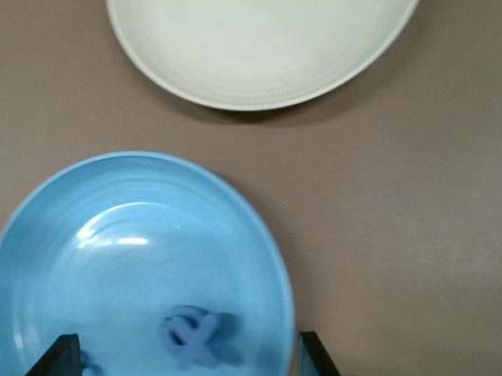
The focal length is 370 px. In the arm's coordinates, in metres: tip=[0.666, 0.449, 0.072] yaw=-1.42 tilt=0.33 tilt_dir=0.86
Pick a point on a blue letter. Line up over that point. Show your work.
Blue letter: pixel (192, 339)
Where the gripper would land: (216, 315)
Gap right in the image ≈ -0.014 m
Gap up in the image ≈ -0.014 m
Image right, in the arm's axes = (cos(yaw), sin(yaw)) = (cos(-1.42), sin(-1.42)) = (0.150, -0.989)
Image up, in the arm's axes = (-sin(yaw), cos(yaw)) = (0.989, 0.150)
Move = gap right · image right + gap up · image up = -0.014 · (0.150, -0.989) + (-0.014) · (0.989, 0.150) = (-0.016, 0.012) m
New position = tip + move = (0.666, 0.449) + (-0.016, 0.012) = (0.650, 0.461) m
Distance to move = √((-0.016)² + 0.012²) = 0.02000 m
Lined up to begin with (within 0.02 m)? 0.02000 ≥ 0.02, so no
